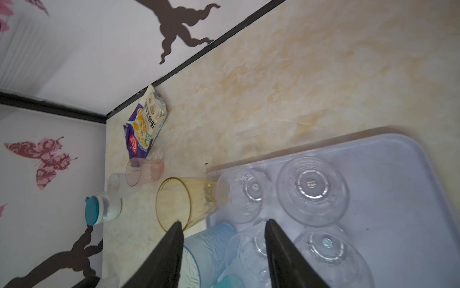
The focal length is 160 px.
I need to center on the tray at (398,223). Shift left or right? Tell me briefly. Relative to my fingers, the tray at (398,223) is on my right.
How far does the hand have to reach forward to get level with the tray at (398,223), in millimetres? Tell me briefly. The along-axis distance from the fingertips to the tray at (398,223) works out to 84 millimetres.
